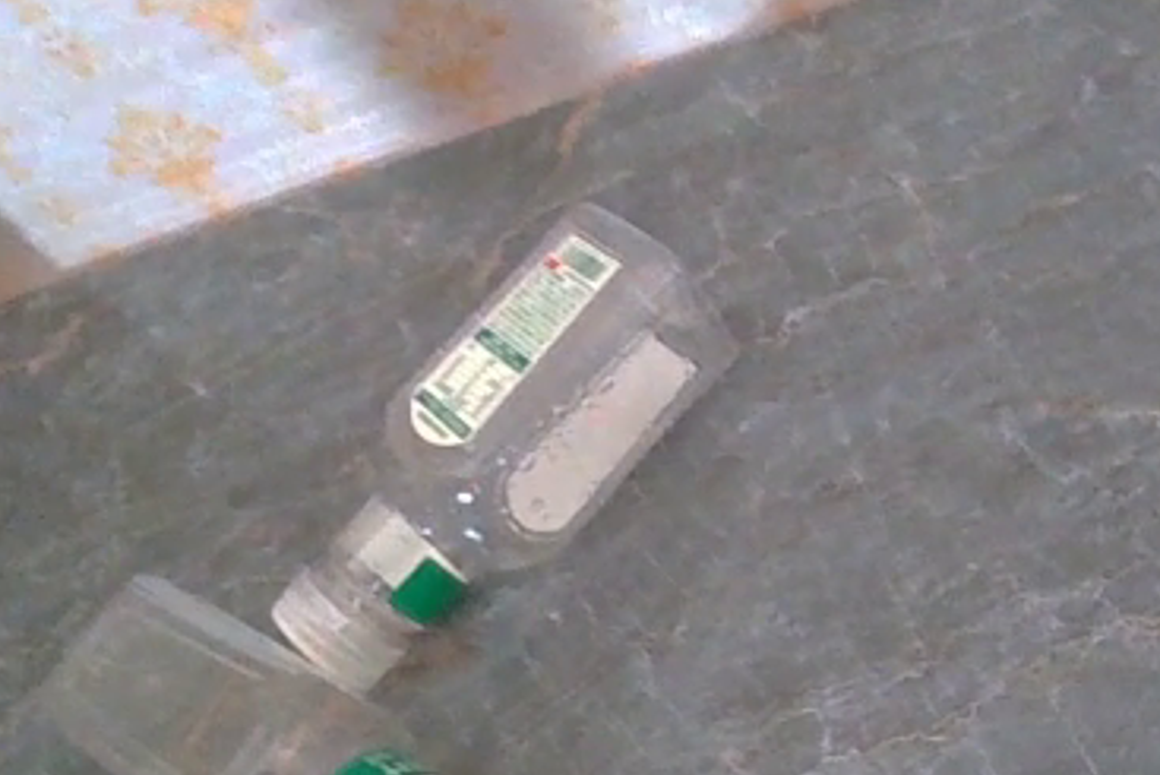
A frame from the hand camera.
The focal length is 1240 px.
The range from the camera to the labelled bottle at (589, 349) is 0.36m.
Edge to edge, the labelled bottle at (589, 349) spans 0.07m.
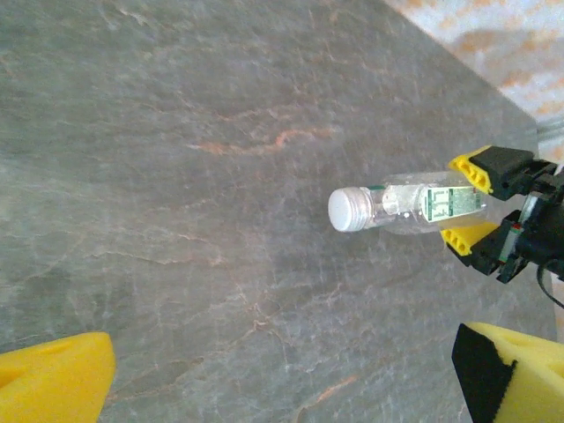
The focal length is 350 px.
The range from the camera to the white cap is 0.31m.
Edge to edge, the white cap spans 0.04m.
